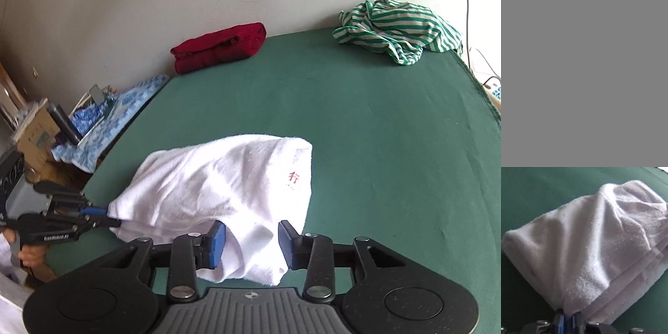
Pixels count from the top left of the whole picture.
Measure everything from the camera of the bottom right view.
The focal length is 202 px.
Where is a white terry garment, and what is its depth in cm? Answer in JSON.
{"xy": [602, 245], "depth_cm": 18.2}
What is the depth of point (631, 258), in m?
0.183
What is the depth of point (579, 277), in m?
0.153
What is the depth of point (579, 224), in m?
0.190
